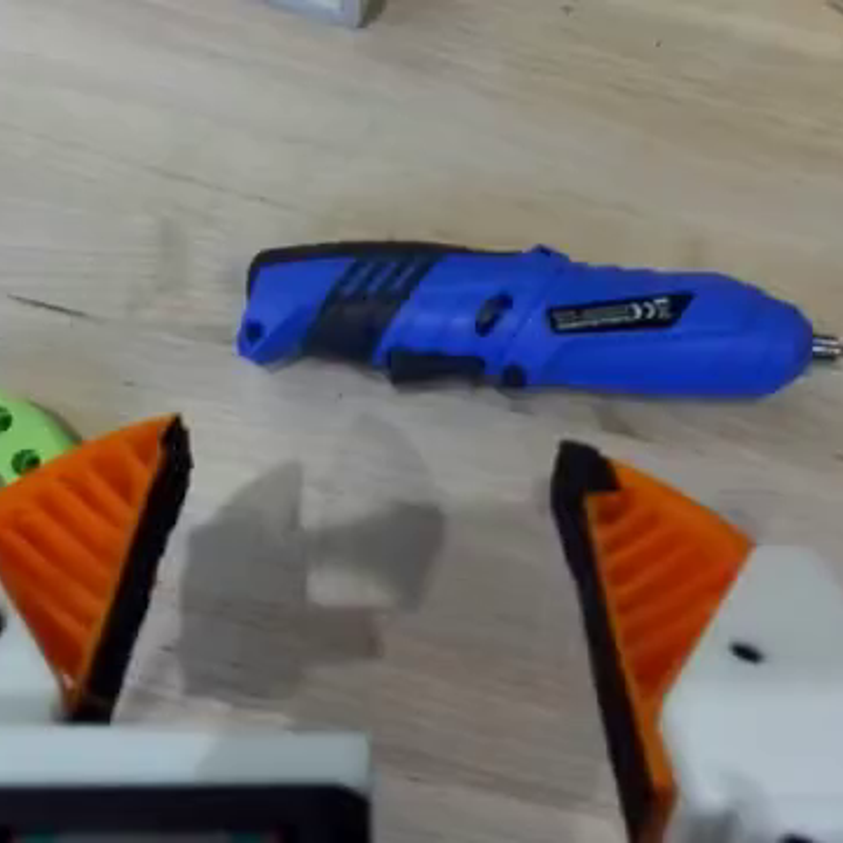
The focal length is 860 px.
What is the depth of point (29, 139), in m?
0.350
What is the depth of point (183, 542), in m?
0.319
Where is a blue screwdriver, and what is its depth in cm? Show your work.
Position in the image: (518, 317)
Opposite edges: (244, 305), (814, 332)
Span in the image = √((814 - 244)² + (332 - 305)²) = 571 px
True span ≈ 19.8 cm
Depth = focal length · true span / span in the image = 860 · 19.8 / 571 = 29.8 cm
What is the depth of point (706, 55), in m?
0.362
